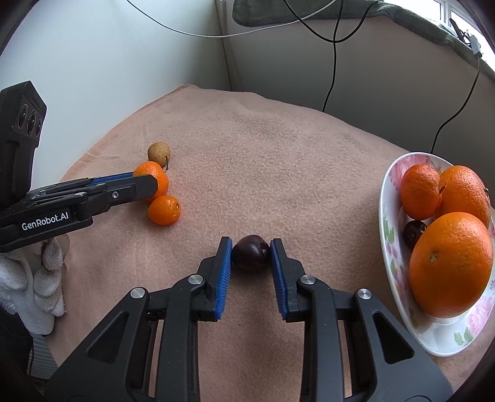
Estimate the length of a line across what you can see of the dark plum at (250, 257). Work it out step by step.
Actual size ≈ 2.4 cm
Endpoints: (250, 234), (250, 272)
Size in pixels = 272 − 234 = 38 px
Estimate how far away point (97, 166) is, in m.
0.21
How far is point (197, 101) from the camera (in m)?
0.28
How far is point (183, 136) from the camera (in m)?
0.22
